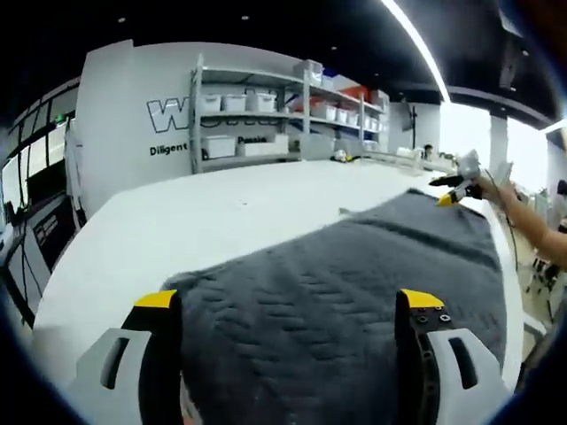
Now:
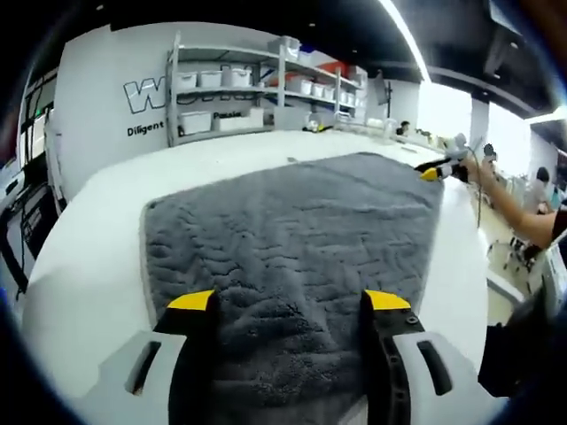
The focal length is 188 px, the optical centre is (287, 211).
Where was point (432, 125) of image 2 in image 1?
[454, 147]
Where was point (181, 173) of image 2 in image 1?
[202, 214]
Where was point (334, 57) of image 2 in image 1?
[356, 81]
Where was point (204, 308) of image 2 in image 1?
on the gripper
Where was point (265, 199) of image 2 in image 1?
[307, 272]
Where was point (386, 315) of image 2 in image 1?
on the gripper
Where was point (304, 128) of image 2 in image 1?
[332, 158]
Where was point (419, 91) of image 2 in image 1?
[440, 112]
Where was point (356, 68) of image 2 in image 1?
[378, 92]
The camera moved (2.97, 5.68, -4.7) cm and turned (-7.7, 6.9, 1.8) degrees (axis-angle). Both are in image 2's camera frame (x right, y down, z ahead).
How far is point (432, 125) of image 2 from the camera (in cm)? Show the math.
Match in image 1: (454, 147)
Lens distortion: too large to triangulate
Depth: about 378.9 cm
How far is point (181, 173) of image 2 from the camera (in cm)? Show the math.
Match in image 1: (202, 214)
Lens distortion: too large to triangulate
Depth: about 39.0 cm
